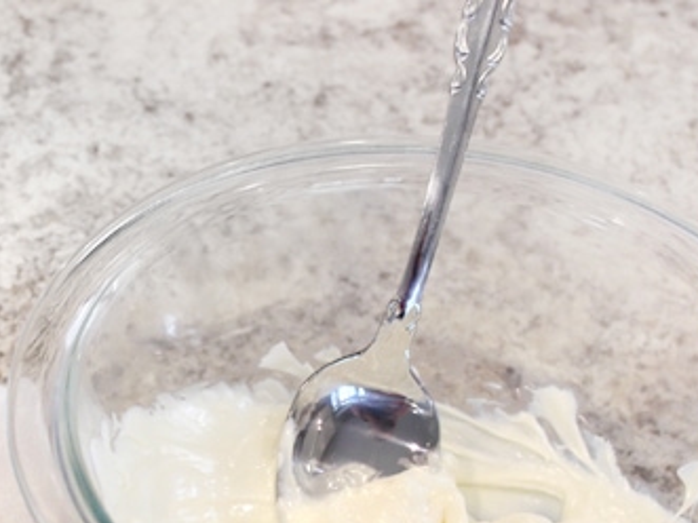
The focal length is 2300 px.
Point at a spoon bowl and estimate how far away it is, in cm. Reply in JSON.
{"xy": [359, 418], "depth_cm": 50.4}
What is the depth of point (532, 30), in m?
0.66
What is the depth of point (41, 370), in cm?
48.0
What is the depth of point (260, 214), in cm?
51.6
